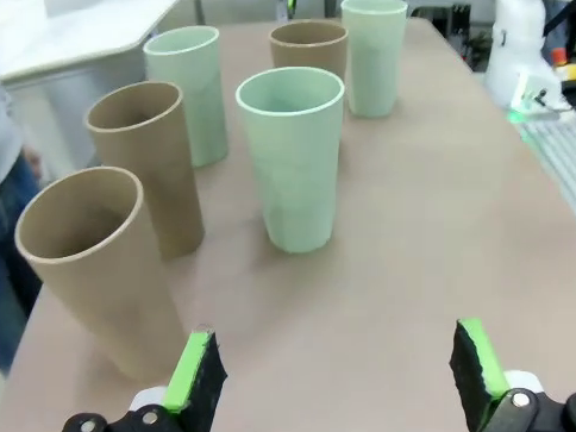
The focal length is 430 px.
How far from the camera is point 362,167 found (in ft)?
1.710

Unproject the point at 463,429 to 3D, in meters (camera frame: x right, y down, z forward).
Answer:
(0.130, 0.159, 0.276)

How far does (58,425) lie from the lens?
0.293 metres

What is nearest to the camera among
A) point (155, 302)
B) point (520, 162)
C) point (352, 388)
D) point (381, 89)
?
point (155, 302)

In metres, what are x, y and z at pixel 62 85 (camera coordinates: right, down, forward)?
(-1.170, -0.672, 1.956)

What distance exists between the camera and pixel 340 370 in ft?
1.068

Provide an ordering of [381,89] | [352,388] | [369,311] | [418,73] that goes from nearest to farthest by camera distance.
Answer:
[352,388] → [369,311] → [381,89] → [418,73]

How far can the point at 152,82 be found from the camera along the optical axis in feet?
1.227

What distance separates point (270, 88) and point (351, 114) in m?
0.267

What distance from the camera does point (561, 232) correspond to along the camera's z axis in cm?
41.3

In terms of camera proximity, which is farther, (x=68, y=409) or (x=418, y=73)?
(x=418, y=73)

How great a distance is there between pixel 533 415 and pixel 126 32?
125.4 centimetres

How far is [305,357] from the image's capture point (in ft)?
1.107

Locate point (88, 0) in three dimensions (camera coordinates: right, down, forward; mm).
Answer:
(-1178, -1260, 2132)

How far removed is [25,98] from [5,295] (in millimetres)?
1640

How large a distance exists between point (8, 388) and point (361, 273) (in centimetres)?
35.1

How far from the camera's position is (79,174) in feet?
0.900

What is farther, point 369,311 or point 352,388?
point 369,311

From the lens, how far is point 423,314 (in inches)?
14.07

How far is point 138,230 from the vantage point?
24.3cm

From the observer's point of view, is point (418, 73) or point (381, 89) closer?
point (381, 89)

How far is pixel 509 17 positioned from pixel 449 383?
78.3 centimetres

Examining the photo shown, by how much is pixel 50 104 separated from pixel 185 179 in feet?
6.240
